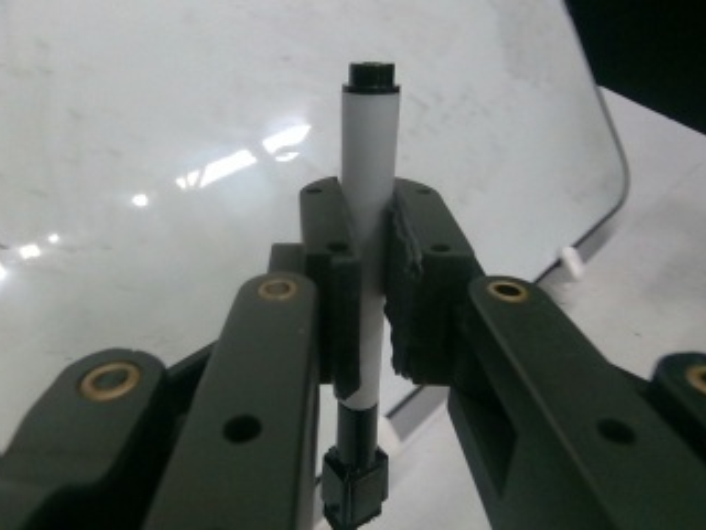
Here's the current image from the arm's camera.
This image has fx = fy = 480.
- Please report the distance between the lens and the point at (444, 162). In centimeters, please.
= 25.6
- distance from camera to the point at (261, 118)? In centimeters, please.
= 19.9
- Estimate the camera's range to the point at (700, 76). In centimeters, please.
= 68.0
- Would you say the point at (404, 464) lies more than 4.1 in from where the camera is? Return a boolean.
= True
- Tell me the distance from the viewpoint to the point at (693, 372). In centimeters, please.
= 6.5
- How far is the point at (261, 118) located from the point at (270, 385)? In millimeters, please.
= 161
